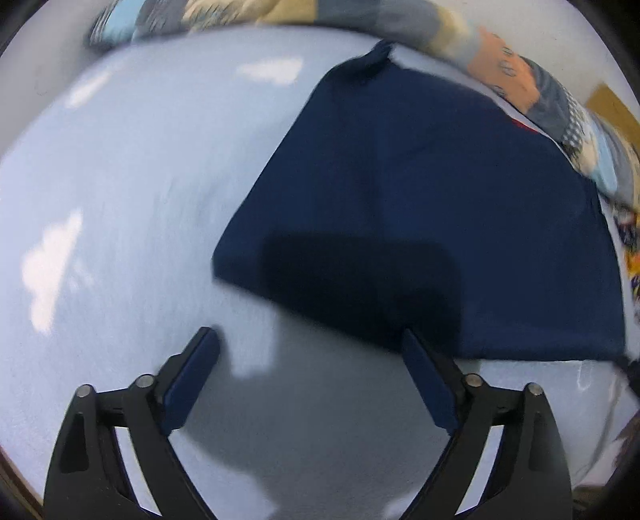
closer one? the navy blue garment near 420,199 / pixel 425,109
navy blue garment near 420,199
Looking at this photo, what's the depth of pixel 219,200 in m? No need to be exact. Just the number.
0.14
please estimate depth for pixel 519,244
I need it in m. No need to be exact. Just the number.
0.13
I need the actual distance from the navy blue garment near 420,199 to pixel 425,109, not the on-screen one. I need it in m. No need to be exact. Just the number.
0.12
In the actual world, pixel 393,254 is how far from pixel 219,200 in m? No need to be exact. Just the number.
0.11
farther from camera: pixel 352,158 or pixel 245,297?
pixel 352,158
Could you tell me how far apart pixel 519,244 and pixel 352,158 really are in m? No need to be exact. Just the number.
0.14
